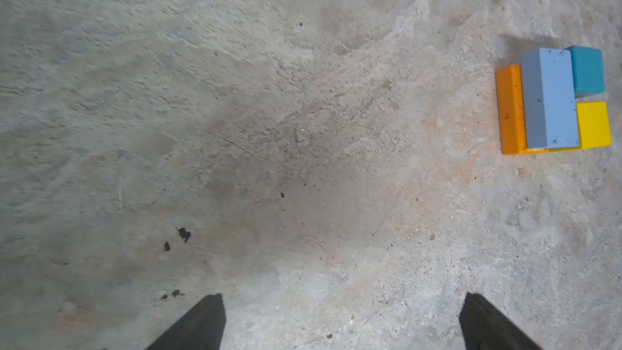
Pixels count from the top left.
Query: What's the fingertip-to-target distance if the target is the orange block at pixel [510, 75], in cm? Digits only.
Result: 18.2
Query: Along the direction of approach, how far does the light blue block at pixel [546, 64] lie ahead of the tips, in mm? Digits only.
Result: 122
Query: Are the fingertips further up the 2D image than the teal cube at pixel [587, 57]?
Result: no
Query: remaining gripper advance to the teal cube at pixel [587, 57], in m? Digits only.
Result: 0.136
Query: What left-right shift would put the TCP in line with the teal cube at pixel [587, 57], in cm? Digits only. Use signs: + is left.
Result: -17.2
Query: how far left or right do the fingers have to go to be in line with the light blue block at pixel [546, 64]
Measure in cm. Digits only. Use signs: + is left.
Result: -13.4
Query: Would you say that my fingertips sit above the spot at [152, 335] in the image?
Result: yes
